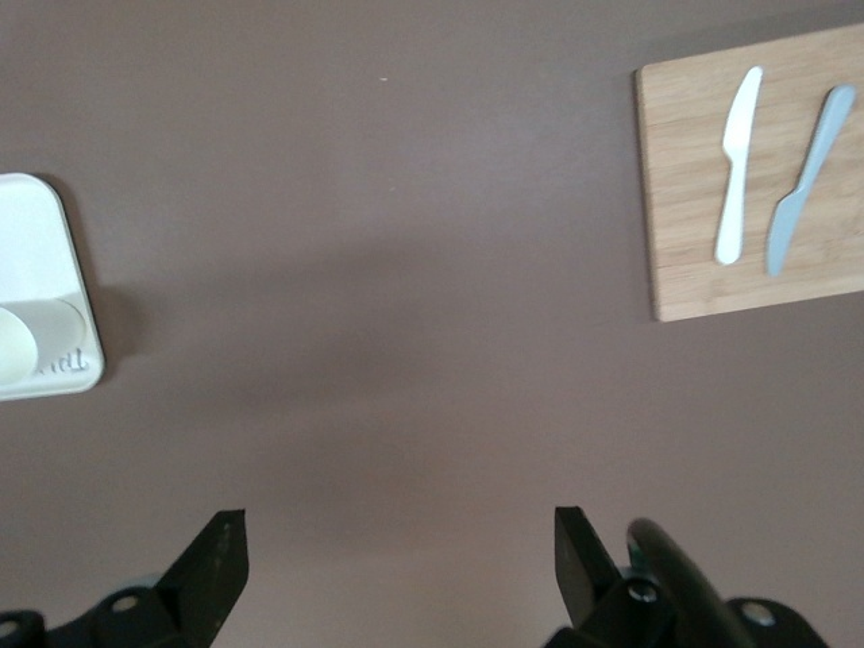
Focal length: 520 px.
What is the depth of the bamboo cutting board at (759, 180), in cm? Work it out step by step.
True size ≈ 24.0 cm
Edge pixels: (748, 46), (771, 305)
Size in pixels = √((771 − 748)² + (305 − 46)²) = 260 px
Distance from the camera = focal length × true size / size in pixels = 520 × 24.0 / 260 = 48.0 cm
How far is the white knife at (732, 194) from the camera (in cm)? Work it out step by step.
True size ≈ 17.1 cm
Edge pixels: (724, 264), (746, 73)
Size in pixels = √((746 − 724)² + (264 − 73)²) = 192 px
Distance from the camera = focal length × true size / size in pixels = 520 × 17.1 / 192 = 46.3 cm
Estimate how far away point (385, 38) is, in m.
0.473
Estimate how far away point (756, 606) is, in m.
0.096
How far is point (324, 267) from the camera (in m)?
0.522
